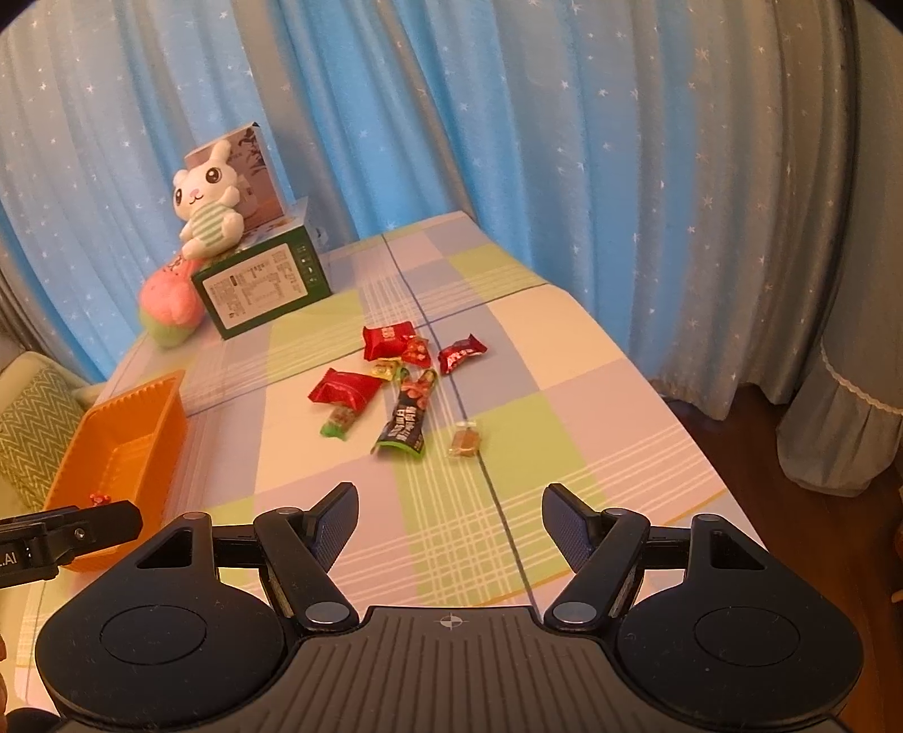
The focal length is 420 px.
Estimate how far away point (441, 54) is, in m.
0.644
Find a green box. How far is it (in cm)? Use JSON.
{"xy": [271, 276], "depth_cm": 60.3}
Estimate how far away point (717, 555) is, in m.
0.073
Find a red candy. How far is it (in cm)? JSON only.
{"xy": [468, 347], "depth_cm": 45.4}
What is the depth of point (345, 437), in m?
0.412
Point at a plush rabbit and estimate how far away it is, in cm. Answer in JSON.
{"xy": [205, 197], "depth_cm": 53.5}
